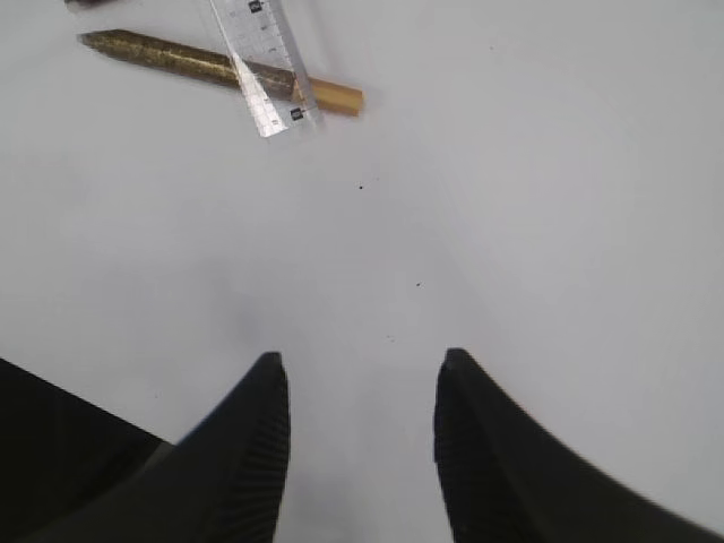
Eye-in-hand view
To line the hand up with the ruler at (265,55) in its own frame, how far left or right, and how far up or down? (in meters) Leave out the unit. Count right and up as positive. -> [-0.041, 0.048]
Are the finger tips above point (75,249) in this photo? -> no
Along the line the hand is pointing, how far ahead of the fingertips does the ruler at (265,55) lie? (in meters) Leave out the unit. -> 0.178
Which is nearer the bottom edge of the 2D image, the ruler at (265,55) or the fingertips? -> the fingertips
